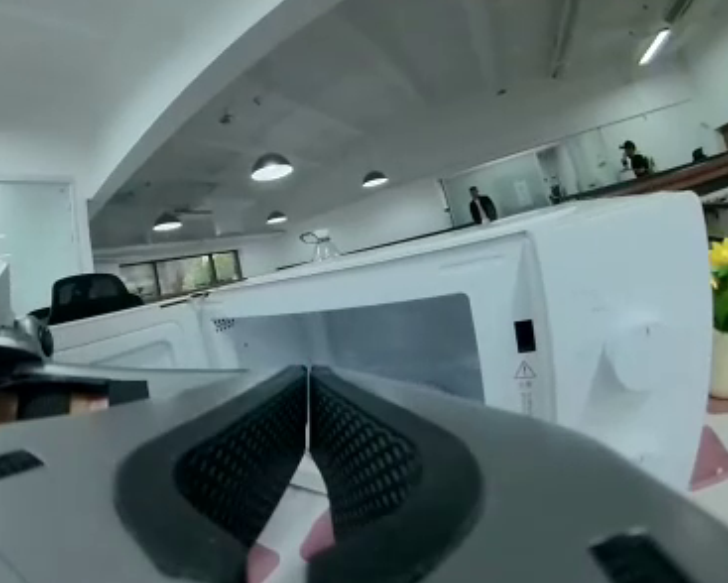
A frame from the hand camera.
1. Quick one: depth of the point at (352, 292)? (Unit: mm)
Approximately 239 mm.
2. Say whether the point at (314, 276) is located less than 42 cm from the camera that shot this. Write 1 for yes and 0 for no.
1
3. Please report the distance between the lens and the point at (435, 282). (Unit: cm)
I'd say 21.1 cm.
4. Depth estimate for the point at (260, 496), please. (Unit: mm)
Roughly 87 mm from the viewpoint.
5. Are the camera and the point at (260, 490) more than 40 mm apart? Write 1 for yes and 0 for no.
1
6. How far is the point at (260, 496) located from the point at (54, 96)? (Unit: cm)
Roughly 355.0 cm.
